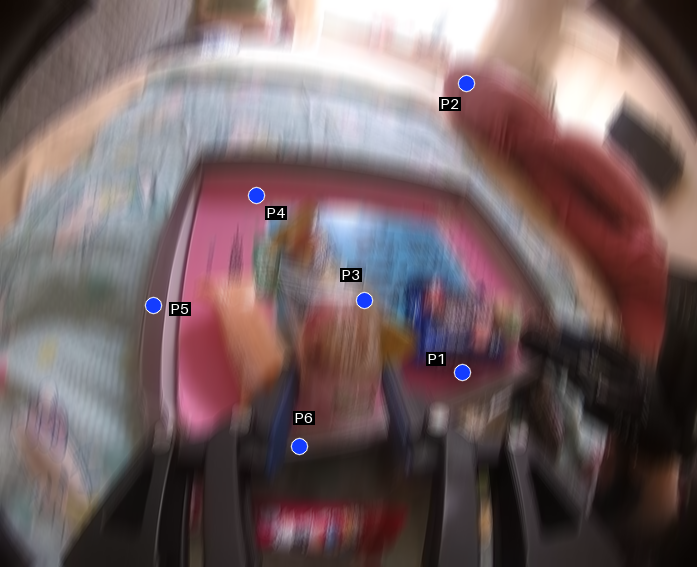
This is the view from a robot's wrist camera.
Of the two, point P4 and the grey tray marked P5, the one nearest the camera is the grey tray marked P5.
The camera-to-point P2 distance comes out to five hundred seventeen millimetres.
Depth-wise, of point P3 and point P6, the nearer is point P6.
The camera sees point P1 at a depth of one hundred sixty-four millimetres.
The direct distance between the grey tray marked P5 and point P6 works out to ninety-five millimetres.
